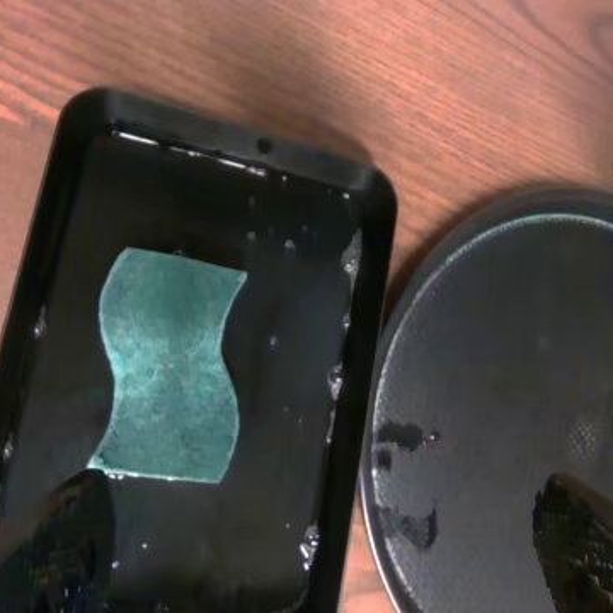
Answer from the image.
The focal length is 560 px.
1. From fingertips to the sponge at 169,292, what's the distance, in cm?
21.1 cm.
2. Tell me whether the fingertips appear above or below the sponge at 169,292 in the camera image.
Below.
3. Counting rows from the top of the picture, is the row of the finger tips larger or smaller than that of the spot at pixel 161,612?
Smaller.
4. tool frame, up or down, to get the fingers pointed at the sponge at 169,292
Down.
